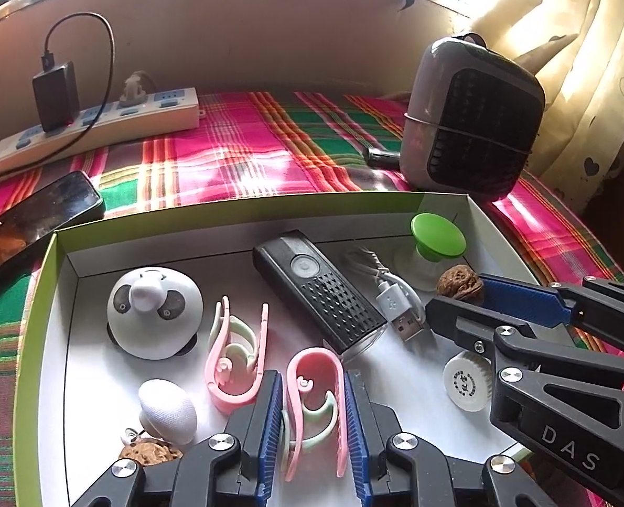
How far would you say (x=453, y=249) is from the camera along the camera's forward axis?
15.5cm

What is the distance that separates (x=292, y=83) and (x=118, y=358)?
1.454 ft

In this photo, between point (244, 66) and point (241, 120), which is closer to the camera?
point (241, 120)

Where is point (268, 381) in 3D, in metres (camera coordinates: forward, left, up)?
(0.104, 0.015, -0.044)

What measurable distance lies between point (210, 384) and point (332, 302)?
0.058 metres

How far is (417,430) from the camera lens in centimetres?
11.6

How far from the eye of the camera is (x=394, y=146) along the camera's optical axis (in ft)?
1.056

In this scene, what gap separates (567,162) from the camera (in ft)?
1.943

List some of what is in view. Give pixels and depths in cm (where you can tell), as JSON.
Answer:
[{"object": "panda-faced white dome", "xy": [153, 311], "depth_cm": 11.6}, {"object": "charger", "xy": [55, 97]}, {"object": "black bike light", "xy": [319, 290], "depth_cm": 13.3}, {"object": "green-topped suction knob", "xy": [437, 238], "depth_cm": 15.9}, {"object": "white USB cable", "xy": [397, 301]}, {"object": "black phone", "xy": [12, 240]}]

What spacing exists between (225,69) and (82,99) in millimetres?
209

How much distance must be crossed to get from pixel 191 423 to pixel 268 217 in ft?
0.336

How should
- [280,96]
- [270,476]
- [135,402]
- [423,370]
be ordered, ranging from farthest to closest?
[280,96] > [423,370] > [135,402] > [270,476]

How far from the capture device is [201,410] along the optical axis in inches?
4.32

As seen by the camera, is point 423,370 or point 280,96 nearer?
point 423,370

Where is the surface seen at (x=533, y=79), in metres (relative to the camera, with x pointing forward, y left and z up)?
(0.184, -0.172, 0.145)

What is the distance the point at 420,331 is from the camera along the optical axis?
0.480 feet

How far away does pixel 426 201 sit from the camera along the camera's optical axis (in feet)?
0.608

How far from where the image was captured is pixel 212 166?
0.783 ft
